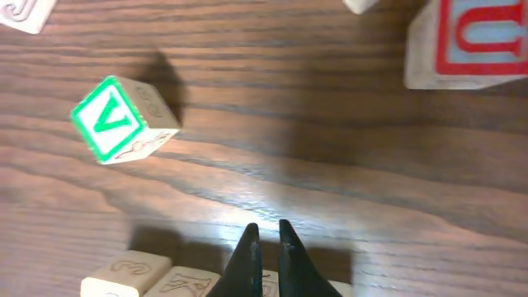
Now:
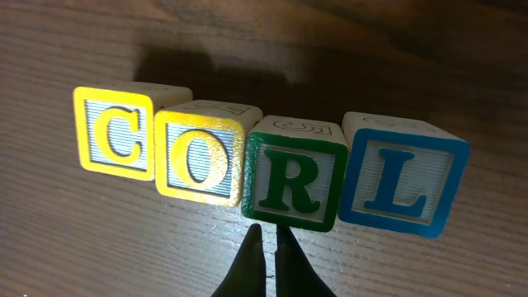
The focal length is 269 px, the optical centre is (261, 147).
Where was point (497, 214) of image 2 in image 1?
out of view
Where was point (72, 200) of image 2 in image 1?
out of view
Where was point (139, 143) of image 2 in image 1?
out of view
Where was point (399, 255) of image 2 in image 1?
out of view
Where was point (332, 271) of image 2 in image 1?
out of view
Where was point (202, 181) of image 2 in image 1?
out of view
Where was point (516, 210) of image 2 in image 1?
out of view
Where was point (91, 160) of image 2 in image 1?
out of view
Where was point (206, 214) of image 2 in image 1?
out of view
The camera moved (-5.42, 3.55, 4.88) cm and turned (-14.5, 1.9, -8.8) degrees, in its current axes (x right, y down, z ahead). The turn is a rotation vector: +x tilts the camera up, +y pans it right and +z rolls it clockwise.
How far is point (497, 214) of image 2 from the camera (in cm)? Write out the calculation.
Same point in image 1: out of view, so can't triangulate
Depth ≈ 10.1 cm
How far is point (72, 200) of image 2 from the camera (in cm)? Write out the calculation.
Same point in image 1: out of view, so can't triangulate
Depth ≈ 14.1 cm
